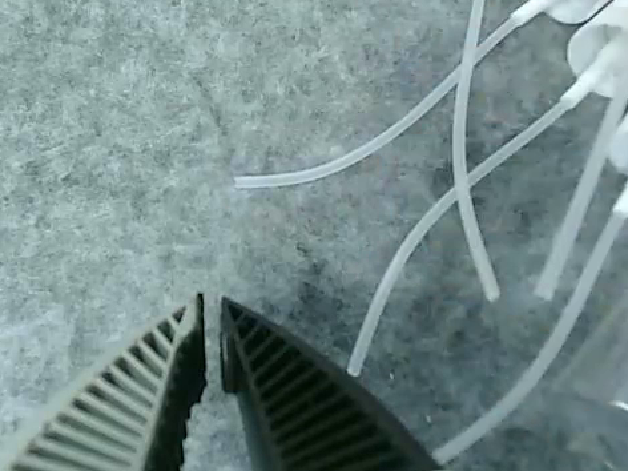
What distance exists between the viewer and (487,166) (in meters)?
0.179

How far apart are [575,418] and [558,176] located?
0.067m

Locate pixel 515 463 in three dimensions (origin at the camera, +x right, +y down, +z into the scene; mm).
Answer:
(52, 59, 160)

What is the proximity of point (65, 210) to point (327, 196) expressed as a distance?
0.081 meters

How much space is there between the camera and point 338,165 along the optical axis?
0.182 meters

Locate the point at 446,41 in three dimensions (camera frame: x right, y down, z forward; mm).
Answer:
(41, -60, 191)

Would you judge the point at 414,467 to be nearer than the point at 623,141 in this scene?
Yes

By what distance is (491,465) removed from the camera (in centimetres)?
16.0

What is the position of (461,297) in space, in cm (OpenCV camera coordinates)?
(4.1, 1.7, 17.1)

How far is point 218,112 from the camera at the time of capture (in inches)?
7.35

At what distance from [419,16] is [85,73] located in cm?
10.8

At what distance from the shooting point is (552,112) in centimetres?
18.2

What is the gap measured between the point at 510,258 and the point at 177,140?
0.104m

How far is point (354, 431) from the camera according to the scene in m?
0.096

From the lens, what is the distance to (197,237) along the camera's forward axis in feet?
0.583

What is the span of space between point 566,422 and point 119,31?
0.580ft

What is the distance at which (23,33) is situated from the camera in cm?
19.5

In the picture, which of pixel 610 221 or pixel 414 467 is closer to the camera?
pixel 414 467

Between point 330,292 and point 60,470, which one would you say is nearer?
point 60,470

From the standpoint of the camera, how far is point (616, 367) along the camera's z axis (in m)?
0.165

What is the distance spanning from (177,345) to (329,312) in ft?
0.209
